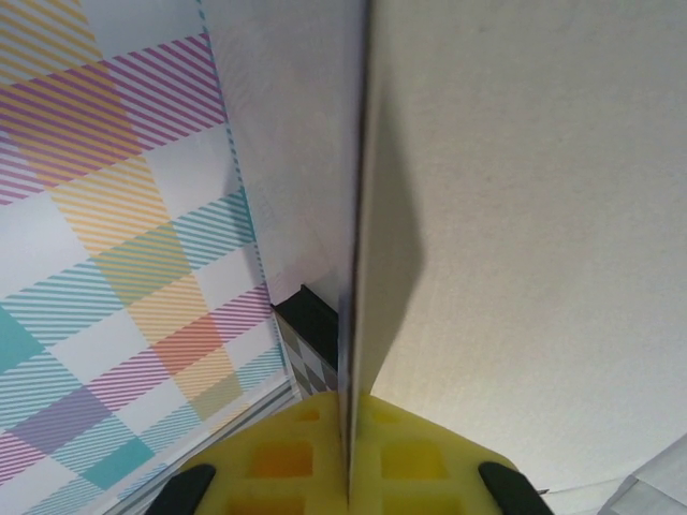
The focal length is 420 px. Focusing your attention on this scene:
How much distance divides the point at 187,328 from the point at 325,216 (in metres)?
0.345

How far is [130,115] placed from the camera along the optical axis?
372 mm

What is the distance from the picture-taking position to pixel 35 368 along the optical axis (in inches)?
18.24

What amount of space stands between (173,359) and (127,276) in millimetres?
183

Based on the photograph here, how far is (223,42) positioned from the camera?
1.077ft

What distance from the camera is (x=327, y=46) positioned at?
23.2 cm

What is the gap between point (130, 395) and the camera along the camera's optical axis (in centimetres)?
58.8

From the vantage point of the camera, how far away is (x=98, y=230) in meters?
0.416

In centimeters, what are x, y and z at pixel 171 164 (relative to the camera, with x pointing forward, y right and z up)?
(42.6, -17.0, 9.6)

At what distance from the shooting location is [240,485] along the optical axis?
0.196 feet

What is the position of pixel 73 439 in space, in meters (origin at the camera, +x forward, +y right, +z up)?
(0.566, -0.359, -0.244)

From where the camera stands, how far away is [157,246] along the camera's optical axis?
1.552 feet

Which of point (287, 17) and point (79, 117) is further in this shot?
point (79, 117)

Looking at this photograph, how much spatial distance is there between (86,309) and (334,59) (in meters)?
0.394

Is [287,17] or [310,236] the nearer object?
[287,17]

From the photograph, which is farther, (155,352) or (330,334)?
(155,352)

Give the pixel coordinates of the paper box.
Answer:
[515, 215]

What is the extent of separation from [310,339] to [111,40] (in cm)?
30.1
